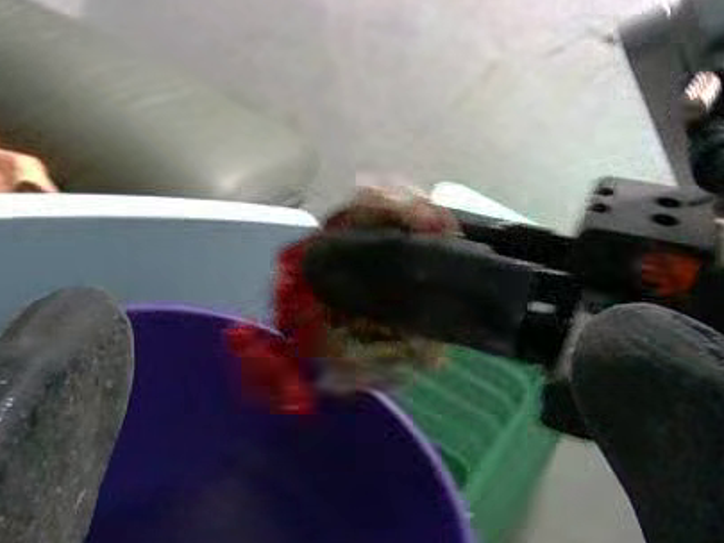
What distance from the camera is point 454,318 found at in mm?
205

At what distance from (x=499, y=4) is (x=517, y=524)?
0.81 metres

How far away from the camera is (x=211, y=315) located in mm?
498

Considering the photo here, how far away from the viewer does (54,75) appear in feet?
2.86

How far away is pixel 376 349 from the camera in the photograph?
227 millimetres

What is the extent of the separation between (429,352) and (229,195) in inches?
25.06

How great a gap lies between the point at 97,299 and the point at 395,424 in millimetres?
408

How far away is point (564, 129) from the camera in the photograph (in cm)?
105.9

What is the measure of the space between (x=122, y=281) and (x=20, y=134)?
18.90 inches

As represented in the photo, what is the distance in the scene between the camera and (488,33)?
1083 mm

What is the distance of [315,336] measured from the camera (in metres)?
0.23

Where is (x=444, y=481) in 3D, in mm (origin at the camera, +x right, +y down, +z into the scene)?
(50, 129, 452)

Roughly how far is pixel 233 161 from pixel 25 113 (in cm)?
26.8

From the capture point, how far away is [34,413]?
0.216 ft

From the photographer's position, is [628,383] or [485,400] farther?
[485,400]

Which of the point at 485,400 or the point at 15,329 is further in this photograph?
the point at 485,400

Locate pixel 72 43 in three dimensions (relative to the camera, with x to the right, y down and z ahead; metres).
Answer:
(-0.374, -0.295, 0.912)

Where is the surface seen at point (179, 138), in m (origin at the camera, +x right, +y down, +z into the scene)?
(-0.216, -0.157, 0.847)

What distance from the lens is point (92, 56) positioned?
90.3 cm

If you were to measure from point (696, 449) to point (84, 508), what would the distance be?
0.225 feet
